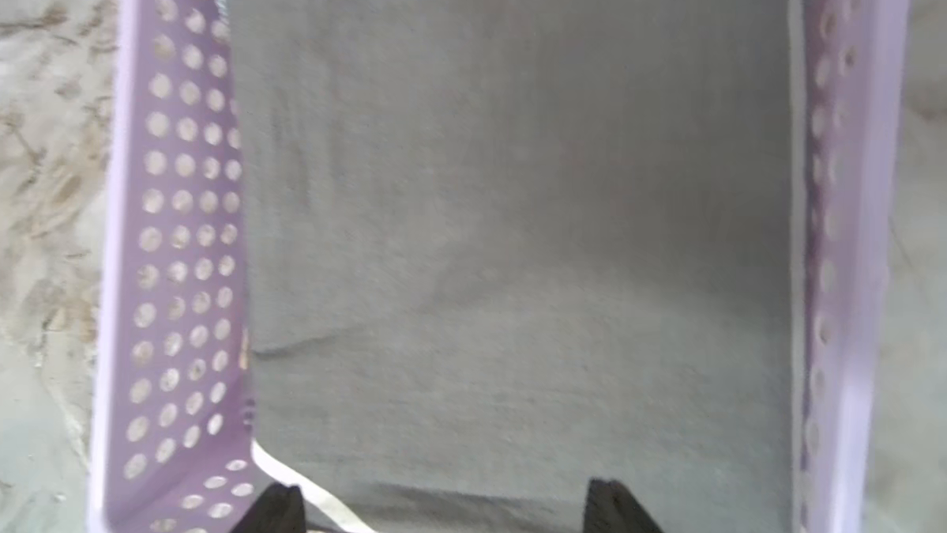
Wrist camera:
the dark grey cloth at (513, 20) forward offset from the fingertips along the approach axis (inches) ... 5
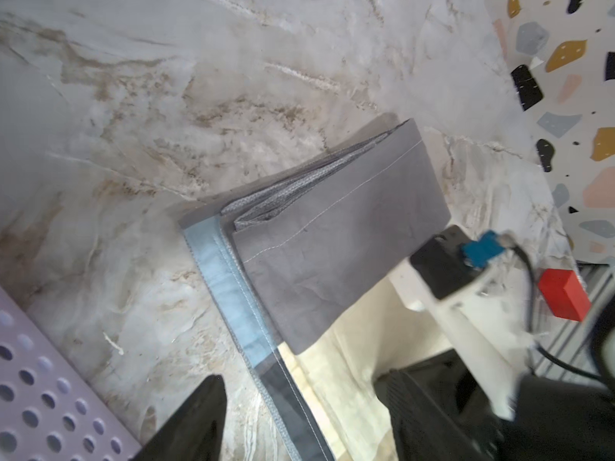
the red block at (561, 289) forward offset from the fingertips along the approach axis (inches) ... 7
